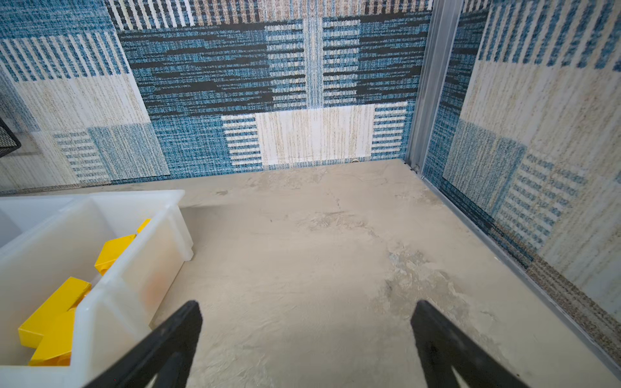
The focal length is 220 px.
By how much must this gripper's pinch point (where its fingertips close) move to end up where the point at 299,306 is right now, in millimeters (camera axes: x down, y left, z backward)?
(61, 7, -131)

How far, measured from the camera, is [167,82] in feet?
1.355

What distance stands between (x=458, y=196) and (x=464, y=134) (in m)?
0.102

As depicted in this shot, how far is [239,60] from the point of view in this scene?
0.404 metres

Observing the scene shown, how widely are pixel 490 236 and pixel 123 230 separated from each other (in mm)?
525

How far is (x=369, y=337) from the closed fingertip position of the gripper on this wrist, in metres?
0.143

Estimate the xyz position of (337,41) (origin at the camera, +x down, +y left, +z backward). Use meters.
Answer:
(-0.255, -0.056, -0.399)

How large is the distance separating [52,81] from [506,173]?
766 millimetres

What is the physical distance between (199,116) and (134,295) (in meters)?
0.352

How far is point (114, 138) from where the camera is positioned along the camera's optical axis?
0.455 meters

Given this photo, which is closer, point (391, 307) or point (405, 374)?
point (405, 374)

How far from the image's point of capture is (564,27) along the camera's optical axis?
22.5 centimetres

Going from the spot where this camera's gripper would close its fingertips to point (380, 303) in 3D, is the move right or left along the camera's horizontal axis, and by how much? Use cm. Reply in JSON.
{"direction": "right", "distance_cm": 7.7}

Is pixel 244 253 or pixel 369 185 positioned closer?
pixel 244 253

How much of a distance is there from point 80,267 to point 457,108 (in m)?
0.575

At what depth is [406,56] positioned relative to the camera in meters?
0.417

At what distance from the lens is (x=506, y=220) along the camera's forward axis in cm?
30.7

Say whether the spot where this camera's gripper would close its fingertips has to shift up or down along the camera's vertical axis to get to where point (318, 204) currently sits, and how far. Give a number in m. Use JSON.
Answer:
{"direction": "up", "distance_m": 0.030}

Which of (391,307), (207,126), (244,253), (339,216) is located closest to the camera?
(391,307)

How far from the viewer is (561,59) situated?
0.231m

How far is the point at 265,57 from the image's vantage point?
40.4 centimetres

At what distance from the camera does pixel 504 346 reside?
0.191m

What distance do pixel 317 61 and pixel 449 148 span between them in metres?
0.290

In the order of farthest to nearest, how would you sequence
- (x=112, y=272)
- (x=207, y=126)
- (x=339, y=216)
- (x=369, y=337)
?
(x=207, y=126)
(x=339, y=216)
(x=369, y=337)
(x=112, y=272)

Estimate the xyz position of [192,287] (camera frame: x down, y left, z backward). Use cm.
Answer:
(10.3, 13.1, -24.8)

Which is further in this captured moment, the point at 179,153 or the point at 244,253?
the point at 179,153

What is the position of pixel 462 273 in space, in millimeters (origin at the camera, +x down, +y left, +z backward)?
(89, -178, -251)
